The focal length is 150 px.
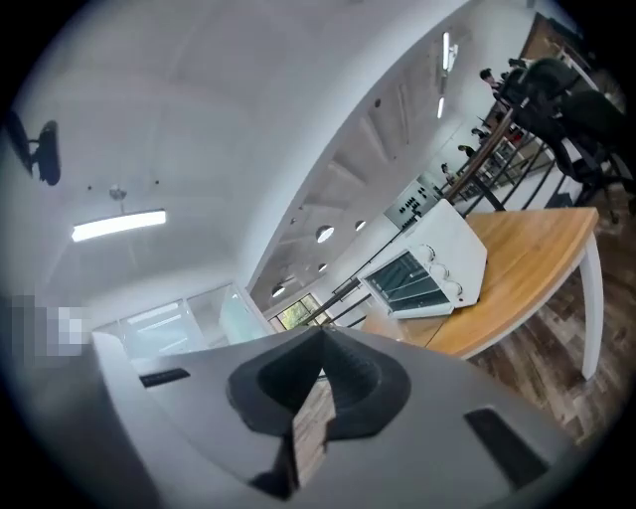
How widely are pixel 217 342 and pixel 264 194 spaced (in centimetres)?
307.5

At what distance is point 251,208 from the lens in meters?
2.114

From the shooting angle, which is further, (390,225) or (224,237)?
(390,225)

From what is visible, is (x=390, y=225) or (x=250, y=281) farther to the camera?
(x=390, y=225)

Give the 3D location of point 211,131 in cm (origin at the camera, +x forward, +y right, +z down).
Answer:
(145.4, -152.0, -167.7)

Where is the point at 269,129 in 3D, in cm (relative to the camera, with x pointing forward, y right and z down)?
(165.9, -70.6, -169.1)

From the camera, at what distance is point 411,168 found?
14.838ft

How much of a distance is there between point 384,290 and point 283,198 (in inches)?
61.94

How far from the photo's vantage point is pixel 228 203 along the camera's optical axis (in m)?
2.466

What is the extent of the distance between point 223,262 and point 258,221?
1295 mm

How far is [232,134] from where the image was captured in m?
1.682

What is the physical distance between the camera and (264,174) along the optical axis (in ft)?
6.080

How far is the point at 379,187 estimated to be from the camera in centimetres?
540.5

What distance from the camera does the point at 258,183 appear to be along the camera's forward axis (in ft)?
6.351

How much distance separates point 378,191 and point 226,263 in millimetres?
5648

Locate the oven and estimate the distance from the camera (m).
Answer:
(426, 268), 0.349 m

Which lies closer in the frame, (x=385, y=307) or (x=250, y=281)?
(x=385, y=307)

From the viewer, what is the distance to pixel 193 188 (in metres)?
1.887
